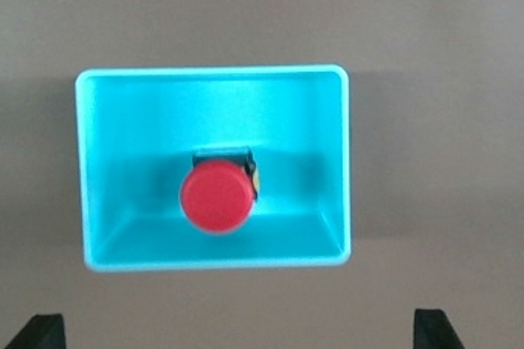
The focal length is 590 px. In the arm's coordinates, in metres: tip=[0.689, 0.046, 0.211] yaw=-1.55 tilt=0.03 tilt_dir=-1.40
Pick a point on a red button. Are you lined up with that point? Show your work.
Red button: pixel (217, 191)
Where the gripper would land: (254, 199)
Gap right in the picture ≈ -0.019 m
Gap up in the picture ≈ 0.005 m
Picture right, in the arm's axes = (cos(yaw), sin(yaw)) = (cos(-1.55), sin(-1.55)) = (0.021, -1.000)
Picture up, in the arm's axes = (-sin(yaw), cos(yaw)) = (1.000, 0.021)
Move = gap right × picture right + gap up × picture up = -0.019 × (0.021, -1.000) + 0.005 × (1.000, 0.021) = (0.005, 0.019) m
Goal = tip + move = (0.689, 0.046) + (0.005, 0.019) = (0.694, 0.065) m
Length of the move = √(0.005² + 0.019²) = 0.01965 m
Lined up (within 0.02 m)? 0.01965 < 0.02, so yes
